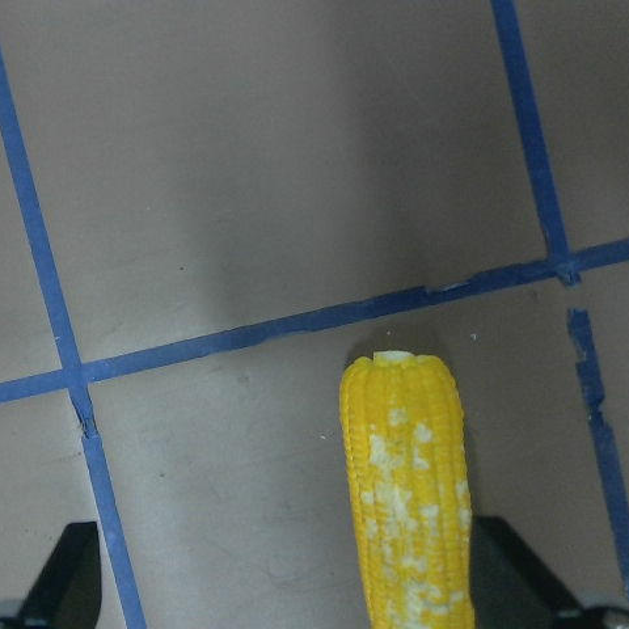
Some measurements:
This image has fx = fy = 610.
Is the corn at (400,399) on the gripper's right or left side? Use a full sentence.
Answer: To grasp the corn, the jaws have to slide right.
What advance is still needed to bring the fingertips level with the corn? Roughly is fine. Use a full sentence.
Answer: In the gripper's forward direction, the gap from the tips to the corn measures 0.09 metres.
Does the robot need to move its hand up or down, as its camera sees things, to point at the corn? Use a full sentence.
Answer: To face the corn head-on, the arm should shift in its camera frame up.
